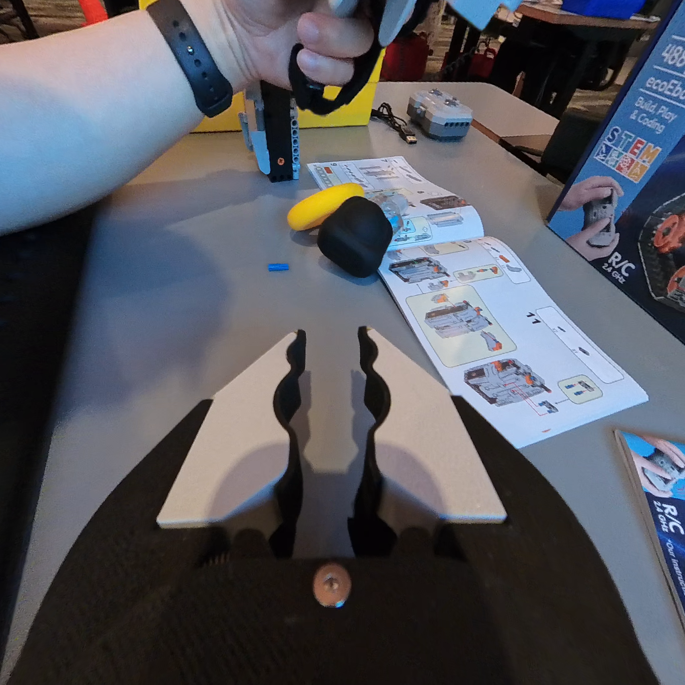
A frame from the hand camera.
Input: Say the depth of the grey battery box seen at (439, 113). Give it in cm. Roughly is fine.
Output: 45 centimetres
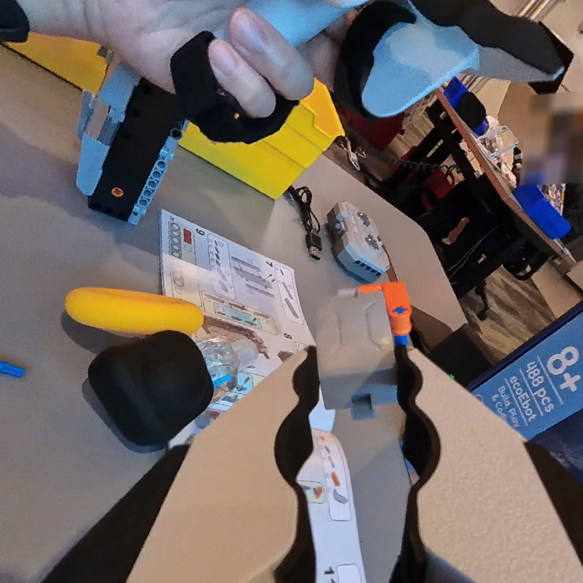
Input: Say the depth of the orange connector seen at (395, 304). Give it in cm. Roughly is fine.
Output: 15 centimetres
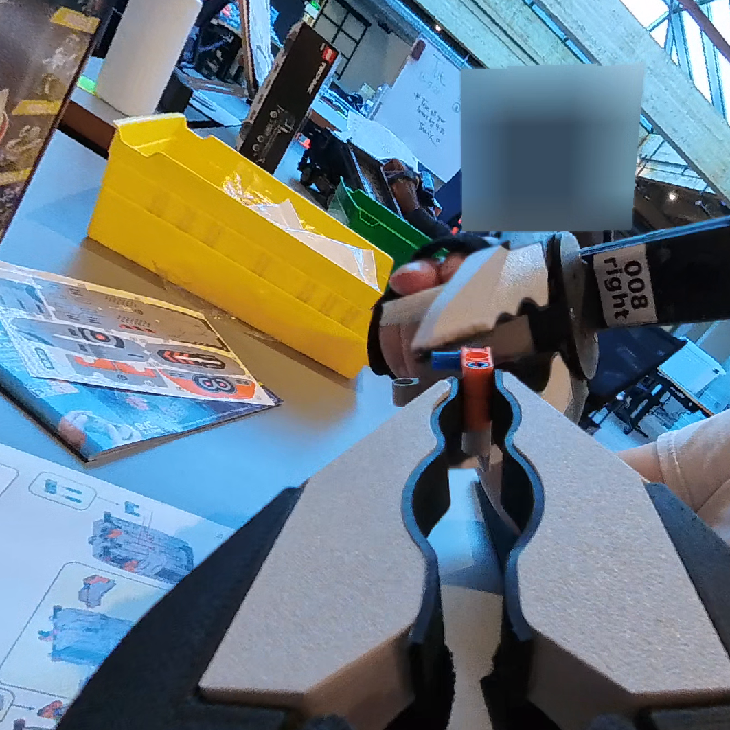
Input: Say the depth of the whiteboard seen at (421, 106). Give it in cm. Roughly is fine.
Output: 375 centimetres
